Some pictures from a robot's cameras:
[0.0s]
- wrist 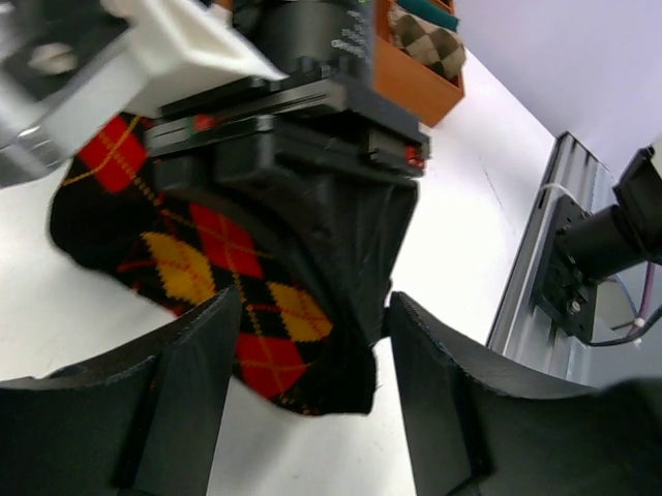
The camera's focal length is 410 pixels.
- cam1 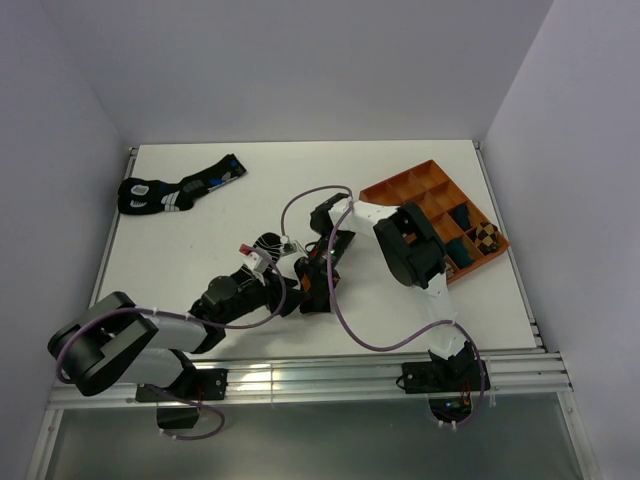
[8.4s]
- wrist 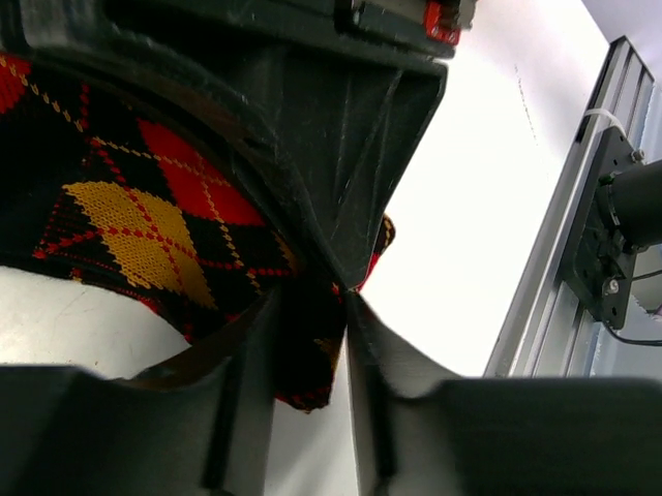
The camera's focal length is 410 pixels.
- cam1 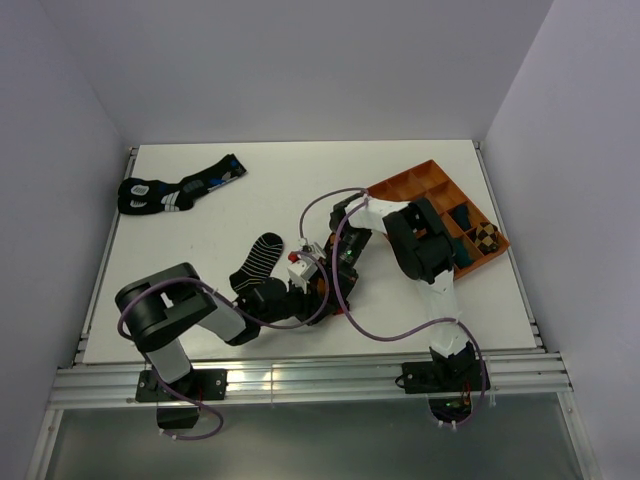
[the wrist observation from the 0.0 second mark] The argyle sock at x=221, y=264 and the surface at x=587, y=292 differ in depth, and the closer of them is the argyle sock at x=221, y=264.
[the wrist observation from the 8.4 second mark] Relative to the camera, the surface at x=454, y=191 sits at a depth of 0.246 meters.
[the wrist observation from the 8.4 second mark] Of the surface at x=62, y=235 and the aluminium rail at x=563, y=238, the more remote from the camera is the aluminium rail at x=563, y=238.
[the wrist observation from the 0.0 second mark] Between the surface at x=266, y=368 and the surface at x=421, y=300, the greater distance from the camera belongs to the surface at x=421, y=300.
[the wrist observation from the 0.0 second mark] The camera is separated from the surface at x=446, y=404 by 0.078 meters.
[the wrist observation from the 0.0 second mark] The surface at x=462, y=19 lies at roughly 0.598 meters from the camera.
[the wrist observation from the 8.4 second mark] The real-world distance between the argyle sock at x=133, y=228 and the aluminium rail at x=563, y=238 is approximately 0.289 meters.
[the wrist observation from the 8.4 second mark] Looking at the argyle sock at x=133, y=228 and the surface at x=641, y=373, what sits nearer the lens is the argyle sock at x=133, y=228.
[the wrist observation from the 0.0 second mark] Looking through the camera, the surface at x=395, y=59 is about 0.370 meters away.
